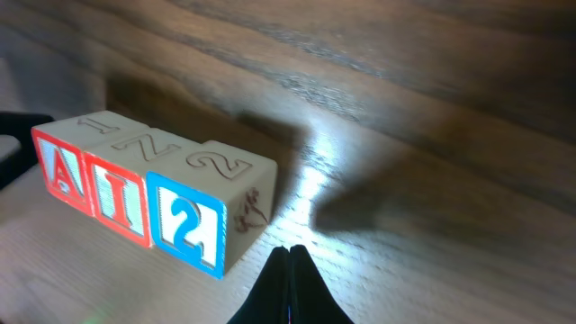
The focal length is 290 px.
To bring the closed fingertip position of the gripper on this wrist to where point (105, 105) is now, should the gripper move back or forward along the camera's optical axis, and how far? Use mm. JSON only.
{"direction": "forward", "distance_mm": 36}

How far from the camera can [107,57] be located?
0.12m

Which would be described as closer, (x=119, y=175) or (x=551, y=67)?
(x=551, y=67)

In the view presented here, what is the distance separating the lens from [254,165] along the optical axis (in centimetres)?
9.6

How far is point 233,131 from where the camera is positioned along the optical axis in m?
0.10

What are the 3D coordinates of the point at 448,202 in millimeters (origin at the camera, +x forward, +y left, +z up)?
(81, -45, -12)

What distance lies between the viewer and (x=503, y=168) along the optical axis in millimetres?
72

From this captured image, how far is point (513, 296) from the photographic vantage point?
82 millimetres

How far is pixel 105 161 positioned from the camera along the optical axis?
0.09 meters

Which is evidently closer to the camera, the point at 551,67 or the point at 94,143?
the point at 551,67

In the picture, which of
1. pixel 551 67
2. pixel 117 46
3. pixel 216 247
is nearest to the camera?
pixel 551 67

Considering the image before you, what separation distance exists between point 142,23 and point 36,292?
12.11 inches

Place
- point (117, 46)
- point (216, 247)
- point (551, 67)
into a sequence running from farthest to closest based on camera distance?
1. point (117, 46)
2. point (216, 247)
3. point (551, 67)

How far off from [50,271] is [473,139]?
308 millimetres

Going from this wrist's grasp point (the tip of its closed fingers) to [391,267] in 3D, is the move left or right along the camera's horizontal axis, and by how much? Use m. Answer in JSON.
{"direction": "right", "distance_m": 0.035}

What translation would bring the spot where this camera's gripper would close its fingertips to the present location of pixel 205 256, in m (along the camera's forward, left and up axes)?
(-0.007, 0.024, 0.006)

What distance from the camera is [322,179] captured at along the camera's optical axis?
3.77 inches

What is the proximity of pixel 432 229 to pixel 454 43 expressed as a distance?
0.167 feet

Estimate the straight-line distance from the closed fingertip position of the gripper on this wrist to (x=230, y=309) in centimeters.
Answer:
6.9

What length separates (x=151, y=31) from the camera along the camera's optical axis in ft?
0.34

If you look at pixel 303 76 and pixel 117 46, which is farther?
pixel 117 46

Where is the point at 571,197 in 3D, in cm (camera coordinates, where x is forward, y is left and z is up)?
(6.8, -6.7, -0.9)

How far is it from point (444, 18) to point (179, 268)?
0.15m

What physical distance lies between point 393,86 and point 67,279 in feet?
0.91

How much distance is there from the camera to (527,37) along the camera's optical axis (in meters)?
0.06

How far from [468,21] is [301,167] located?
0.06 meters

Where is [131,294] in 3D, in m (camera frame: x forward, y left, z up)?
(0.189, 0.100, -0.087)
